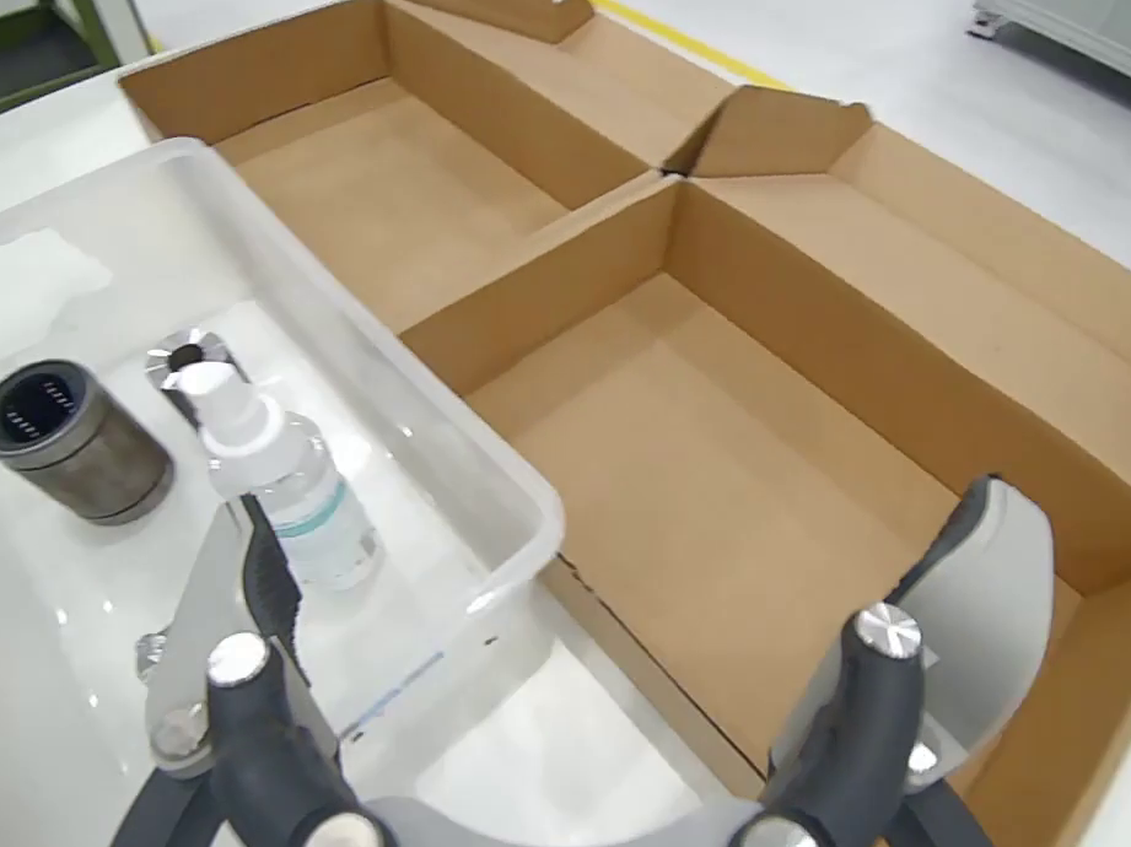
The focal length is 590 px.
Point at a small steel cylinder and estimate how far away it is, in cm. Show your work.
Location: (103, 442)
Opposite edges: (43, 492), (110, 395)
Span in the image = √((110 - 43)² + (492 - 395)²) = 118 px
Real span ≈ 5.1 cm
Distance from the camera = focal length × real span / span in the image = 590 × 5.1 / 118 = 25.5 cm
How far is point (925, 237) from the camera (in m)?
0.43
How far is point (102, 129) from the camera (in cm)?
46.2
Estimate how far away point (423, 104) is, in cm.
48.8
